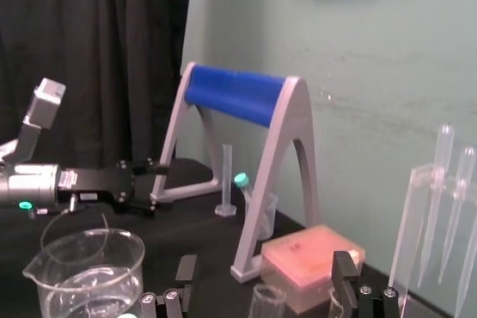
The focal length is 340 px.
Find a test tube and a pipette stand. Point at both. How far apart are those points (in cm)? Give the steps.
Test tube: pixel (226, 209), depth ≈ 65.1 cm
Pipette stand: pixel (275, 103), depth ≈ 45.6 cm
Gap across the image ≈ 19.5 cm
Depth gap = 65.1 - 45.6 = 19.5 cm
Straight-line distance = sqrt(gap across the image^2 + depth gap^2) = sqrt(19.5^2 + 19.5^2) = 27.6 cm
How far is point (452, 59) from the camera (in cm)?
62.3
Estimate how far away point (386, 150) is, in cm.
75.9
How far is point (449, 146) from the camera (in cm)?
34.8
